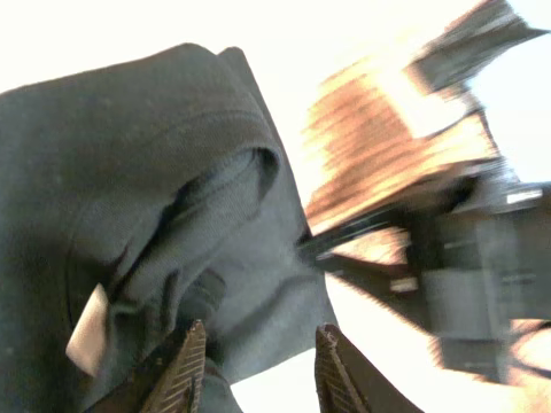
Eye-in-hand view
| depth gap the surface at <336, 46> vs the surface at <168, 242> | 0.049 m |
| camera-to-surface at <427, 244> distance | 0.156 m |
| the surface at <92, 271> distance from lens | 0.179 m |
| Euclidean distance the surface at <541, 287> to the surface at <92, 271> | 0.191 m |
| greater camera distance (the surface at <541, 287>, the surface at <232, 21>) | The surface at <232, 21> |
